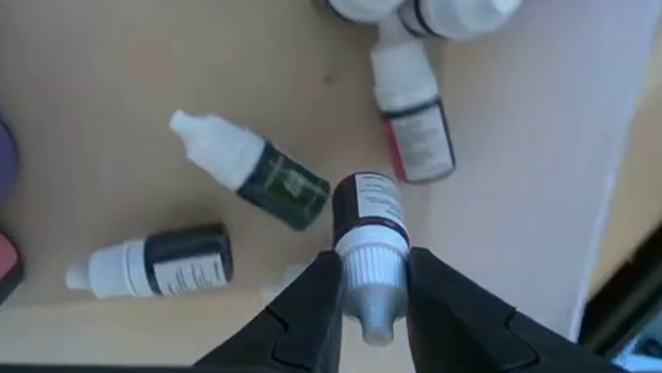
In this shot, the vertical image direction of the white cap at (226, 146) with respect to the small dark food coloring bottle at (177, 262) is up.
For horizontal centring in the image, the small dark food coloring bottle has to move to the right.
